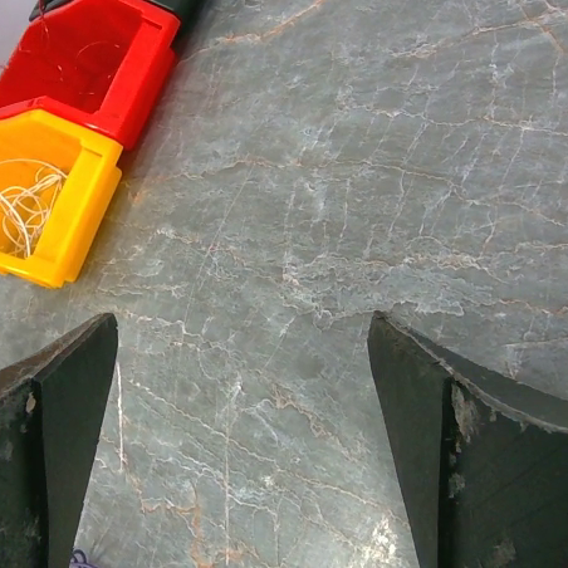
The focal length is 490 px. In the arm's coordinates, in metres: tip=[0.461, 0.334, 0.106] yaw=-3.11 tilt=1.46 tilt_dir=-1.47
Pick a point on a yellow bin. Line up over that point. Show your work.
Yellow bin: pixel (28, 140)
Where the gripper would land: (359, 398)
Gap right in the image ~ -0.234 m
Gap up in the image ~ 0.246 m
Image right, in the arm's axes = (cos(yaw), sin(yaw)) = (cos(-3.11), sin(-3.11)) = (-1.000, -0.032)
Image up, in the arm's axes = (-sin(yaw), cos(yaw)) = (0.032, -1.000)
Move = gap right * image right + gap up * image up = -0.234 * (-1.000, -0.032) + 0.246 * (0.032, -1.000) = (0.242, -0.239) m
New position = tip + move = (0.461, 0.334) + (0.242, -0.239) = (0.703, 0.095) m
Length of the move = sqrt(0.242**2 + (-0.239)**2) = 0.340 m
Lined up already (within 0.02 m)? 0.340 >= 0.02, so no
